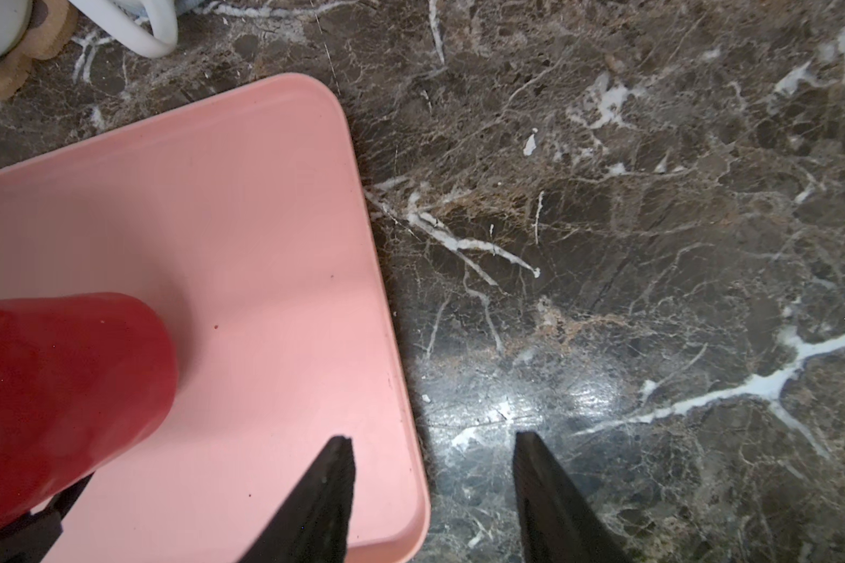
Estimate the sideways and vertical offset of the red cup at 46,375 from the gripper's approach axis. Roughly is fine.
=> Left 16 centimeters, down 2 centimeters.
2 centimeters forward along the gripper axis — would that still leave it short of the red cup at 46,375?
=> Yes.
